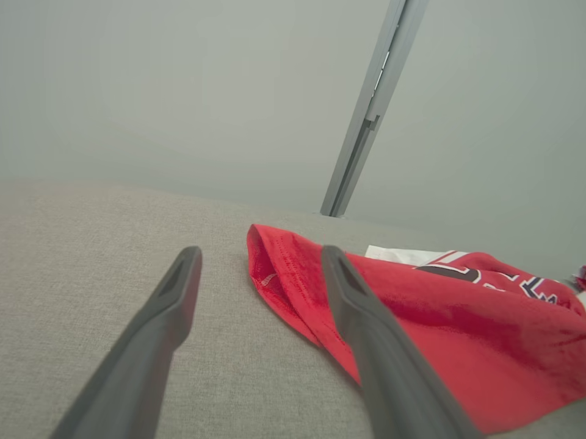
**Camera distance of point <468, 394>, in cm? Answer in JSON.**
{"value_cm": 21.5}

**I want to know how far point <472, 113> is from point <72, 202>. Give it in cm. Answer in JSON.**
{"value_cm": 80.1}

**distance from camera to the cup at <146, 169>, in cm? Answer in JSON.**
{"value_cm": null}

